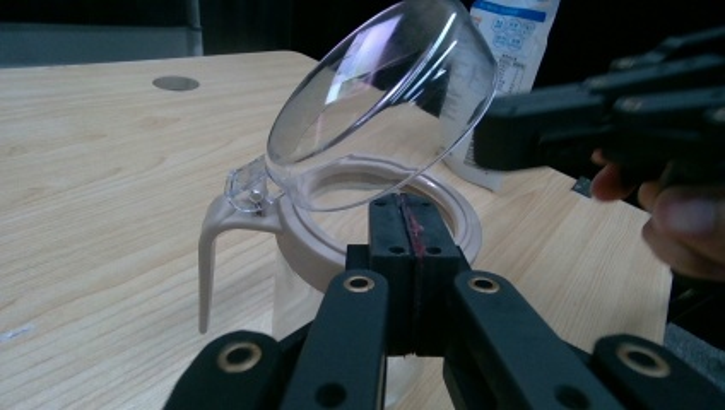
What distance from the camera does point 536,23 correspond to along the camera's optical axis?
298 mm

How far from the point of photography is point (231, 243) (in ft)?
0.79

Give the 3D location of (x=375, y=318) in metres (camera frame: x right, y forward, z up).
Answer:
(0.002, 0.063, -0.019)

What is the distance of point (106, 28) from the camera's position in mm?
1370

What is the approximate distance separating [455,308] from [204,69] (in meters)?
0.52

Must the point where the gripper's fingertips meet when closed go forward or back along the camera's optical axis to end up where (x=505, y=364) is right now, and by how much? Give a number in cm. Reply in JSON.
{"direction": "back", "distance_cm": 6.3}

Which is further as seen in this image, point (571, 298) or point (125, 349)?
point (571, 298)

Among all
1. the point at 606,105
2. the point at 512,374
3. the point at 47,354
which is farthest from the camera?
the point at 47,354

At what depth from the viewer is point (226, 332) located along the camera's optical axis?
0.624ft

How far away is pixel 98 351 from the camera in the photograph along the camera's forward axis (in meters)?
0.17

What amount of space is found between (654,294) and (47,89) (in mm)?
568

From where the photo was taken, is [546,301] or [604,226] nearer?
[546,301]

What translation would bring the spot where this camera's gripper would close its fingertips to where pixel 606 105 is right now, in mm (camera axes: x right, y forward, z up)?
(72, 10, 41)

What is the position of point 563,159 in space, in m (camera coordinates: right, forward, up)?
(0.069, 0.127, 0.016)

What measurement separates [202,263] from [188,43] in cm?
175.0

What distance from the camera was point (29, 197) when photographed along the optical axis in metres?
0.24

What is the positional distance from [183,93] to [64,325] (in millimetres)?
308

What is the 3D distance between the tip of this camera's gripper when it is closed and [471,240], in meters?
0.03

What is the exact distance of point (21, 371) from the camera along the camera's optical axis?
157 millimetres

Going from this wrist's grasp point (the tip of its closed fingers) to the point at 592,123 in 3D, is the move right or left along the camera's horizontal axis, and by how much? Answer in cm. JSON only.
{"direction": "right", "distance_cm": 6.6}

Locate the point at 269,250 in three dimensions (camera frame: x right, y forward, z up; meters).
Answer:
(-0.061, 0.243, -0.029)

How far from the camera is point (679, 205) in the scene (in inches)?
4.94

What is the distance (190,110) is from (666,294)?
45.7cm

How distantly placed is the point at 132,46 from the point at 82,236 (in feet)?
5.13

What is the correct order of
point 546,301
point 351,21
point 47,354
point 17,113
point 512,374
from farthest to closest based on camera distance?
point 351,21
point 17,113
point 546,301
point 47,354
point 512,374

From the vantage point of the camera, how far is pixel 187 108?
0.39m

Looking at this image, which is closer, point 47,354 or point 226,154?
point 47,354
